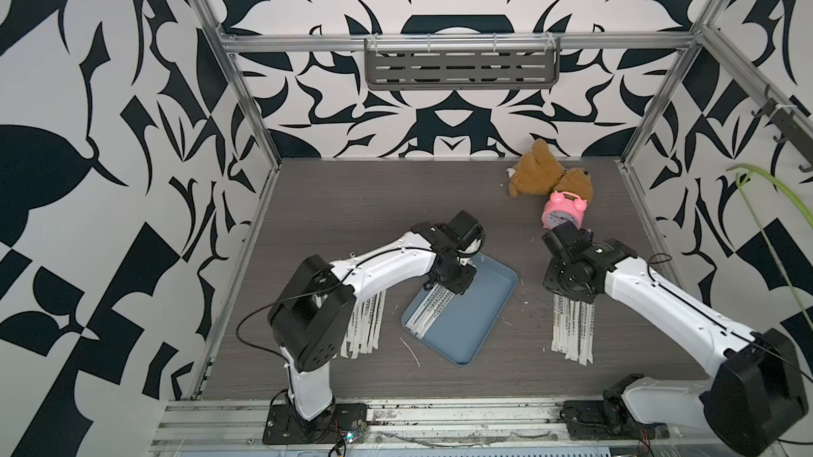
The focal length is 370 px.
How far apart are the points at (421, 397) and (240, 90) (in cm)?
91.3
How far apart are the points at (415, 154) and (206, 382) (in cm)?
82.7
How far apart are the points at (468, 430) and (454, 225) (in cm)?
41.9
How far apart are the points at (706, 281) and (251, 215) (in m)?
1.282
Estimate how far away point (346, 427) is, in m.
0.749
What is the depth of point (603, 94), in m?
1.092
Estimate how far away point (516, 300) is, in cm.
93.3
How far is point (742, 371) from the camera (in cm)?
40.7
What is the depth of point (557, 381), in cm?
81.9
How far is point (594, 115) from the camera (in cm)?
115.1
